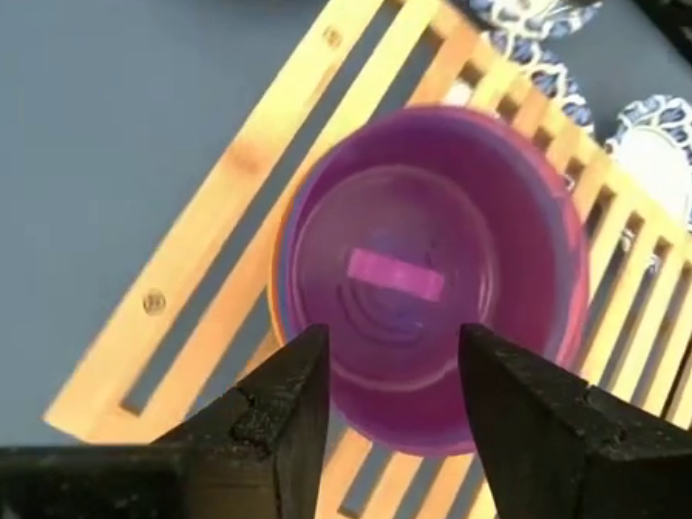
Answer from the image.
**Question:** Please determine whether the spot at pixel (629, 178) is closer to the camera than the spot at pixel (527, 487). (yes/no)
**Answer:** no

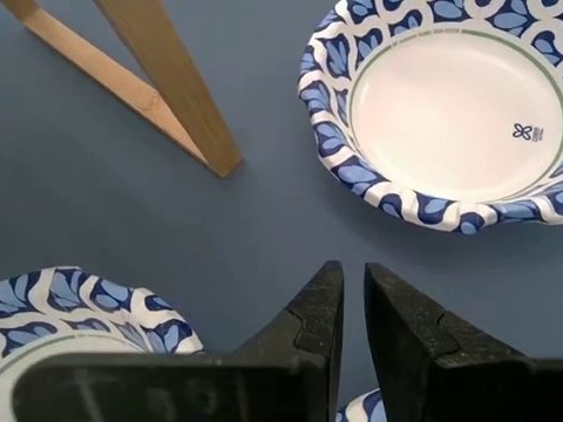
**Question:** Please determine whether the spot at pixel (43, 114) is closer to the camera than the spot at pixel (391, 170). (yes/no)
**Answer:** no

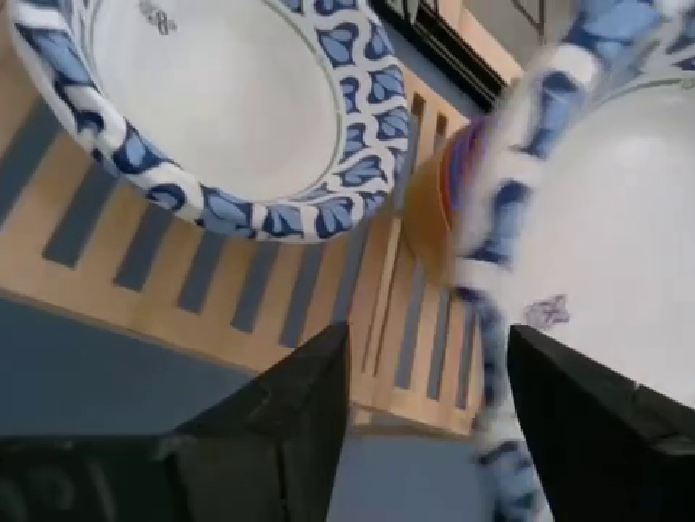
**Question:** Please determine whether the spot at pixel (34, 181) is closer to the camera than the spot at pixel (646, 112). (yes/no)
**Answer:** no

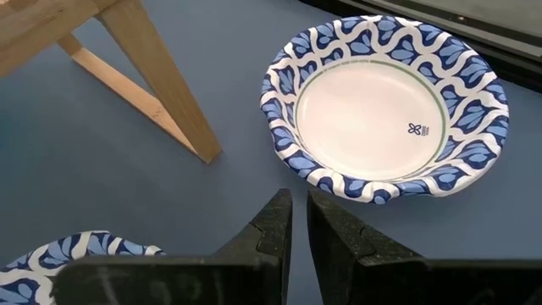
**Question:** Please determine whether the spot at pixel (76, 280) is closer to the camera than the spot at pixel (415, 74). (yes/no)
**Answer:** yes

